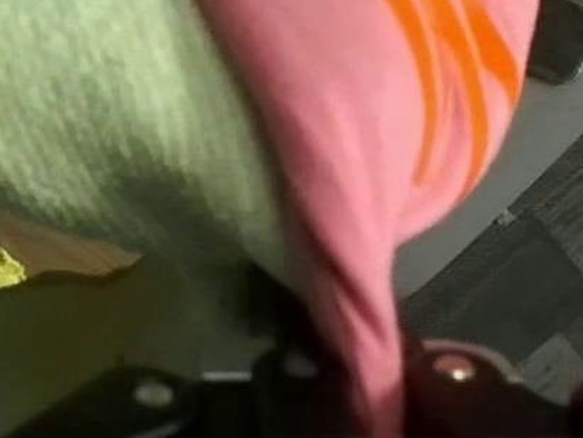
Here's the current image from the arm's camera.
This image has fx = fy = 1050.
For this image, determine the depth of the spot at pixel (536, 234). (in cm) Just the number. 194.1
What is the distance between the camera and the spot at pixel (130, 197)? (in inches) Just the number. 5.7
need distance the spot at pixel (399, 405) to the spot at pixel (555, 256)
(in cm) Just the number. 189.7
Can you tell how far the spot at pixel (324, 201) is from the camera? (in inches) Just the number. 5.4
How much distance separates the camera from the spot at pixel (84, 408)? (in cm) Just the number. 11.7
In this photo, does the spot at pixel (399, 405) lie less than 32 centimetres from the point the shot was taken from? yes
